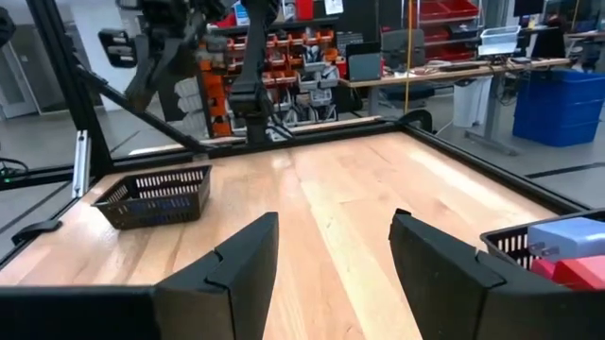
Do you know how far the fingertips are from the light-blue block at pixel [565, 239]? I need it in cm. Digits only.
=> 25.4
